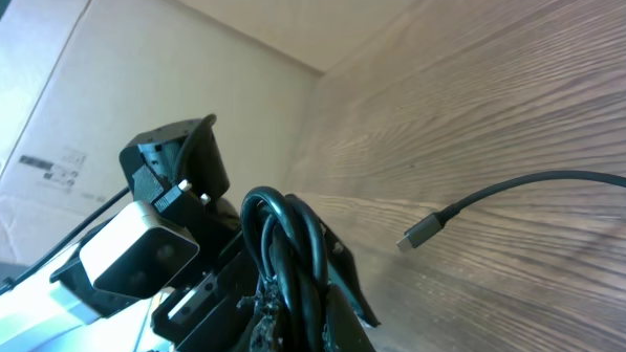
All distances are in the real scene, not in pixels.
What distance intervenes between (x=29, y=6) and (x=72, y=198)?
51.7 centimetres

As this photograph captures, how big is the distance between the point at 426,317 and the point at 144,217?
310mm

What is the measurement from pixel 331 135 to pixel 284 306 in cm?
73.8

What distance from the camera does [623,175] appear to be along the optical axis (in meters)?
0.23

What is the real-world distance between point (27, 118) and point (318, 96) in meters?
0.78

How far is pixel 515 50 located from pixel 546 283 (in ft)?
0.81

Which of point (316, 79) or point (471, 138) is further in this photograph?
point (316, 79)

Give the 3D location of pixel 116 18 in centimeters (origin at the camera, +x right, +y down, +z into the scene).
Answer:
(-54.7, -44.0, 94.6)

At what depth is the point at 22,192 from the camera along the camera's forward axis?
34.03 inches

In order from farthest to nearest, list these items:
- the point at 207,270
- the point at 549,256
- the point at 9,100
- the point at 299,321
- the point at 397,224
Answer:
the point at 9,100, the point at 397,224, the point at 549,256, the point at 207,270, the point at 299,321

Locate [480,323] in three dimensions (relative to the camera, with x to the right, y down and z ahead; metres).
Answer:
(0.148, 0.130, 0.297)

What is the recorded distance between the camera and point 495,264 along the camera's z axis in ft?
0.99

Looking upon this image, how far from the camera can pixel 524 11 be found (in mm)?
369

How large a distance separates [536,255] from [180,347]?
26.9cm

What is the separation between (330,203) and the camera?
0.68 meters

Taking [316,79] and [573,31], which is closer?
[573,31]

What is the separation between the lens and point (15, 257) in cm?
85.2

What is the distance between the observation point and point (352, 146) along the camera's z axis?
2.211 ft

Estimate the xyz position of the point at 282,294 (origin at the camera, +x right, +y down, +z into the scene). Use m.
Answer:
(-0.007, 0.028, 0.081)

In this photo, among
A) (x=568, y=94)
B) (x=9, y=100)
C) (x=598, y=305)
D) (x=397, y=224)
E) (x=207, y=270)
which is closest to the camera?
(x=207, y=270)

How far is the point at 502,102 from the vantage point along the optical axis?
1.169 feet

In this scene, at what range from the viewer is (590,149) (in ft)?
0.85

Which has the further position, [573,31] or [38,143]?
[38,143]
